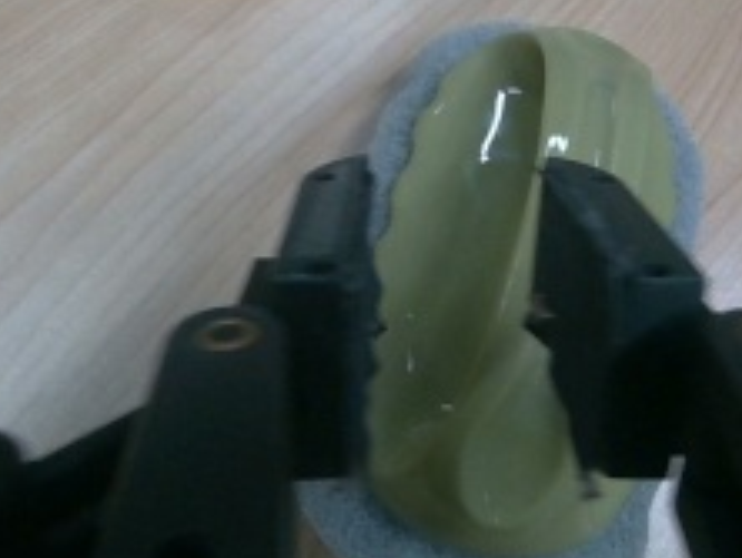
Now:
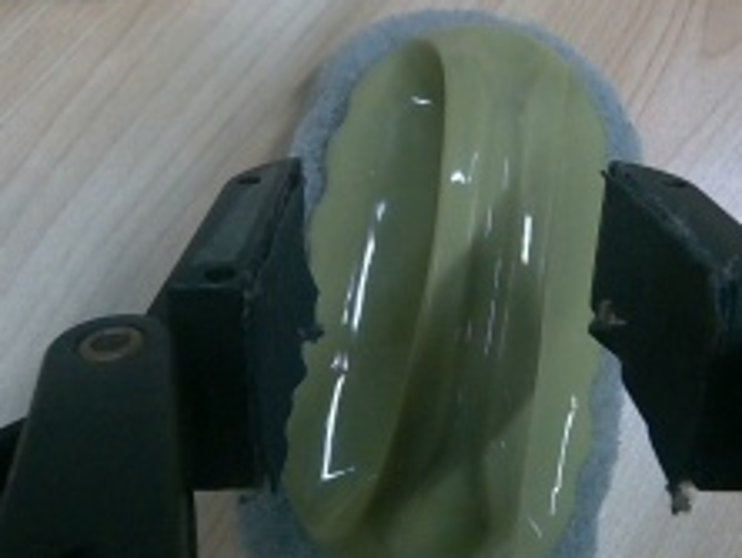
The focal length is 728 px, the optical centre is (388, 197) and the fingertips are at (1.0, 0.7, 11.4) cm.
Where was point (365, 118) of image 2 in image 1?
[454, 104]
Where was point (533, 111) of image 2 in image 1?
[622, 110]
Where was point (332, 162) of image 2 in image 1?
[421, 131]
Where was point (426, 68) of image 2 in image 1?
[520, 59]
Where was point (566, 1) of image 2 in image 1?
[631, 44]
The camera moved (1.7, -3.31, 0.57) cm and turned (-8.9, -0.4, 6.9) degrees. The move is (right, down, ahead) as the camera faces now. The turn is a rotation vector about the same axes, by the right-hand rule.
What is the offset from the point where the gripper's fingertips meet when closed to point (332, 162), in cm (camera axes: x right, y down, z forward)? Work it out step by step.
Same point in image 1: (421, 131)
Lens distortion: small
Corrected for the turn = (421, 131) rotated by (8.9, 0.4, -6.9) degrees = (412, 11)
Shift in y = 11 − 162 = -151 px
Pixels from centre = 11 − 197 = -186 px
Depth = (focal length × move down − pixels from centre × move ahead) / shift = (728 × (-3.31) − (-186) × 0.57) / (-151) = (-2409.68 − (-106.02)) / (-151) = -2303.66 / (-151) = 15.3 cm
Right of the camera = (x − centre x) × depth / focal length = (332 − 388) × 15.3 / 728 = -1.2 cm
Down from the camera = (y − centre y) × depth / focal length = (162 − 197) × 15.3 / 728 = -0.7 cm
From the fingertips = (right, down, depth) − fingertips = (-1.2, -0.7, 15.3) − (1.0, 0.7, 11.4) = (-2.2, -1.4, 3.9) cm
Would closing now pinch that exact spot? no
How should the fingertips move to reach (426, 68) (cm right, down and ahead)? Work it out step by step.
Same point in image 1: (520, 59)
Lens distortion: small
Corrected for the turn = (520, 59) rotated by (8.9, 0.4, -6.9) degrees = (506, -79)
Shift in y = -79 − 68 = -147 px
Pixels from centre = -79 − 197 = -276 px
Depth = (focal length × move down − pixels from centre × move ahead) / shift = (728 × (-3.31) − (-276) × 0.57) / (-147) = (-2409.68 − (-157.32)) / (-147) = -2252.36 / (-147) = 15.3 cm
Right of the camera = (x − centre x) × depth / focal length = (426 − 388) × 15.3 / 728 = 0.8 cm
Down from the camera = (y − centre y) × depth / focal length = (68 − 197) × 15.3 / 728 = -2.7 cm
From the fingertips = (right, down, depth) − fingertips = (0.8, -2.7, 15.3) − (1.0, 0.7, 11.4) = (-0.2, -3.4, 3.9) cm
Would closing now pinch that exact spot? no
